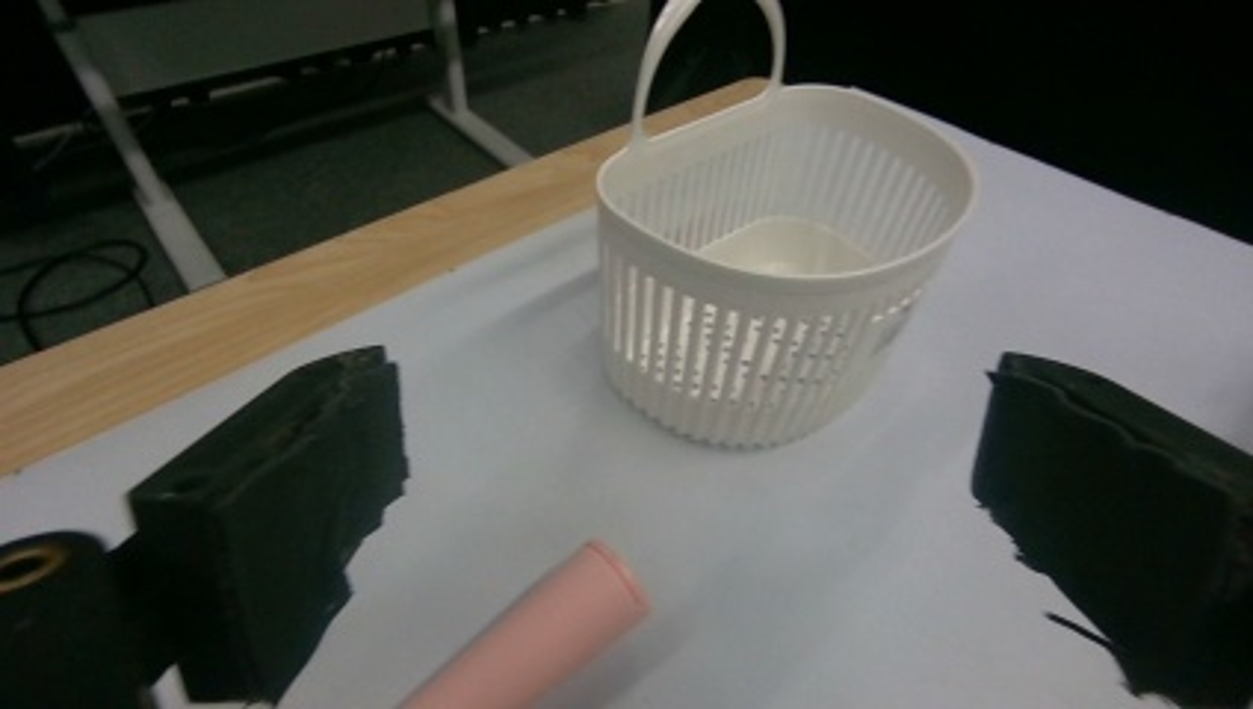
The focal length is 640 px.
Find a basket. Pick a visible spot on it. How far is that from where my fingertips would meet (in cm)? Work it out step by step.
Where the fingertips would meet: at (681, 397), depth ~ 11.4 cm
Basket: at (781, 211), depth ~ 34.1 cm
Ahead = object depth - fingertip depth = 34.1 - 11.4 = 22.7 cm
Right of the fingertips ~ 7.3 cm
Down from the fingertips ~ -8.4 cm
Straight-line distance = sqrt(ahead**2 + right**2 + down**2) = sqrt(22.7**2 + 7.3**2 + (-8.4)**2) = 25.3 cm
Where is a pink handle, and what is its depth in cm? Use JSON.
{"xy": [586, 604], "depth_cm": 19.1}
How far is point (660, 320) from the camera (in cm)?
23.7
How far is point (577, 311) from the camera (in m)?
0.335
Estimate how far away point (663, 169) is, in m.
0.270
